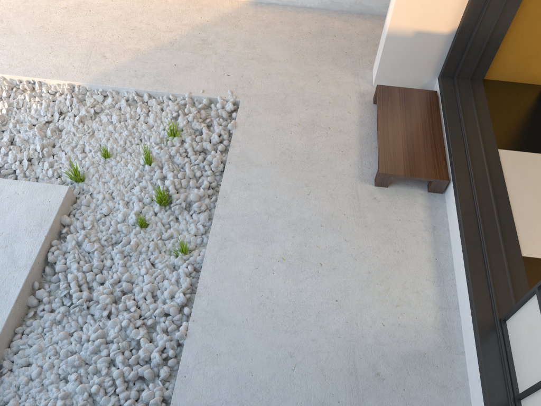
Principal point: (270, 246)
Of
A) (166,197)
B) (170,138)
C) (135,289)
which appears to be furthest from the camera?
(170,138)

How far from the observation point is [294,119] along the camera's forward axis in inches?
105

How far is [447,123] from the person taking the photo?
249 cm

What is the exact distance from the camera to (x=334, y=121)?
2.67 m

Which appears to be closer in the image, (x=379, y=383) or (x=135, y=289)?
(x=379, y=383)

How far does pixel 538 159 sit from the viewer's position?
238cm

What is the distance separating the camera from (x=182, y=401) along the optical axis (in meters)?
1.76

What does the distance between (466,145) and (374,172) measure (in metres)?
0.48

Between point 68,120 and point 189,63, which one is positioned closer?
point 68,120

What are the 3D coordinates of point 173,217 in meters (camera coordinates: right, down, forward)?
(-0.47, -0.14, 2.27)

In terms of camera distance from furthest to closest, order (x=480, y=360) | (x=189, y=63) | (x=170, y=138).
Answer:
(x=189, y=63), (x=170, y=138), (x=480, y=360)

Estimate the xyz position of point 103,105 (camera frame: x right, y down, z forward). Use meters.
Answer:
(-0.96, -0.81, 2.69)

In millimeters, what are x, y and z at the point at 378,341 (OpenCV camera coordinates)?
(446, 391, 1927)

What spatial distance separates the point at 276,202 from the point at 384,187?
0.57 metres

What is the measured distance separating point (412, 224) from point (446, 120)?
67cm

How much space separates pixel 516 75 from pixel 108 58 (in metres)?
2.45

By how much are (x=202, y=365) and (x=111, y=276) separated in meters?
0.60

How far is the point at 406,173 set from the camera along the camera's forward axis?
7.63 ft

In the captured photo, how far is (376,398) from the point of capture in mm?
1796

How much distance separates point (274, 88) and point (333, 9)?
99 centimetres

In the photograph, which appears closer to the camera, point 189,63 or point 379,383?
point 379,383

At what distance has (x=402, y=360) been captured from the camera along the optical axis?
6.18ft

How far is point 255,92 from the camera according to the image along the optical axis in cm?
279
